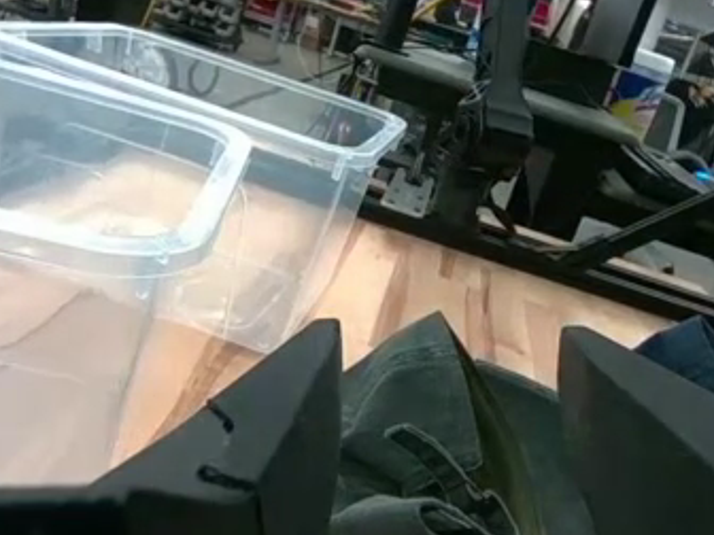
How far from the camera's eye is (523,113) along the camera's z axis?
2.203 ft

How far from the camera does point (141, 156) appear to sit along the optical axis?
45.7cm

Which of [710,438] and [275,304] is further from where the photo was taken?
[275,304]

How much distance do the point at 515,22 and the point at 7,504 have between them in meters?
0.712

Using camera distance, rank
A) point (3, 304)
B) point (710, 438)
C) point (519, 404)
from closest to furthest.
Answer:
point (710, 438) → point (3, 304) → point (519, 404)

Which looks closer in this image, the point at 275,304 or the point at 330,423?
the point at 330,423

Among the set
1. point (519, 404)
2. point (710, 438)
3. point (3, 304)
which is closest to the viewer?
point (710, 438)

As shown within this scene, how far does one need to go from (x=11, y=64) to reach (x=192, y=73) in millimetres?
206

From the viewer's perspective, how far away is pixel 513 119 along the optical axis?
67.3 centimetres

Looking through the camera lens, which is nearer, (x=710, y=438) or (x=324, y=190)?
(x=710, y=438)

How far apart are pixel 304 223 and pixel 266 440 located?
1.299 feet

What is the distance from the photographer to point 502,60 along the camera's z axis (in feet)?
2.202

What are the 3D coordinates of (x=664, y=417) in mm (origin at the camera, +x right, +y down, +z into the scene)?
(33, 16, 73)

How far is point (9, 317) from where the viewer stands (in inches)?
10.16

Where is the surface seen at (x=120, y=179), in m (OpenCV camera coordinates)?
(-0.158, -0.059, 0.467)

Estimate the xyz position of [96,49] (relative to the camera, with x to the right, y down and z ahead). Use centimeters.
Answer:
(-21.1, -17.8, 56.3)

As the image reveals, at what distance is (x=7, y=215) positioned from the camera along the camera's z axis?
23.5 centimetres

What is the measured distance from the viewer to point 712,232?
0.872 m

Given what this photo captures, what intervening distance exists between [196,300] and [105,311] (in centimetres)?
20.7

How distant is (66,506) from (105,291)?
9.10 inches

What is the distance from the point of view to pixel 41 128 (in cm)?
46.1

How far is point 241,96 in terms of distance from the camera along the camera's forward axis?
63.0 cm

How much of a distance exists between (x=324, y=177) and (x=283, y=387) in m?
0.367
